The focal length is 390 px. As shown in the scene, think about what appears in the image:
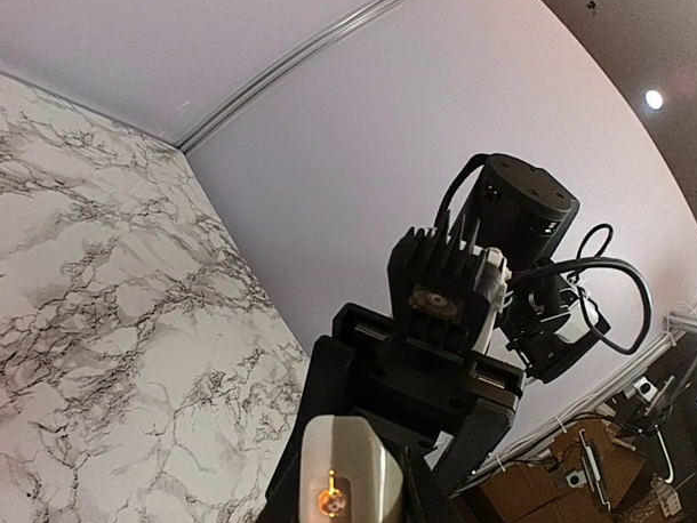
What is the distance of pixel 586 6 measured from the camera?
159.2 centimetres

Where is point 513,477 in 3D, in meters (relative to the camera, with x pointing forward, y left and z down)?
(1.846, -0.950, 1.247)

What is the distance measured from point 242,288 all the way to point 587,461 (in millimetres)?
783

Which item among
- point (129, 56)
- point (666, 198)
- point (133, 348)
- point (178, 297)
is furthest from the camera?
point (666, 198)

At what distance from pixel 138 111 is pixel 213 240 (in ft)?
1.02

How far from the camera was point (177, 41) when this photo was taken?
569mm

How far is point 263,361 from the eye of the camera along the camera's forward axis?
1.945 feet

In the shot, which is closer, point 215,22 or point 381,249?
point 215,22

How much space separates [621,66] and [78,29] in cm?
251.0

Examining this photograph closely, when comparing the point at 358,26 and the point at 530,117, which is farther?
the point at 358,26

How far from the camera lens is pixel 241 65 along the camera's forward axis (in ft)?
2.44

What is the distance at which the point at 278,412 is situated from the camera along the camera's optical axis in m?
0.53

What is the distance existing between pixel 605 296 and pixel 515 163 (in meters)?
0.68

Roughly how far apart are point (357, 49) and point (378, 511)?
920 millimetres

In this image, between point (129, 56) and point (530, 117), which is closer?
point (129, 56)

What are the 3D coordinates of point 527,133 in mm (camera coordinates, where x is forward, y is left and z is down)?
(745, -386, -280)

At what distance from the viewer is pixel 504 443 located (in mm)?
747

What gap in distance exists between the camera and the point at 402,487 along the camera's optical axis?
72mm

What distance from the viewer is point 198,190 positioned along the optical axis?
2.542 ft

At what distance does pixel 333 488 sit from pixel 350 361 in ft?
0.35

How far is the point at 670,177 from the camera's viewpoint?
2.219 ft

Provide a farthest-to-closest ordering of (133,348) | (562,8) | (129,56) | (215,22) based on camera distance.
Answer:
1. (562,8)
2. (215,22)
3. (129,56)
4. (133,348)

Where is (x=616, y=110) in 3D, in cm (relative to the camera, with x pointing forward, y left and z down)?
(70.3, -62.2, -35.6)
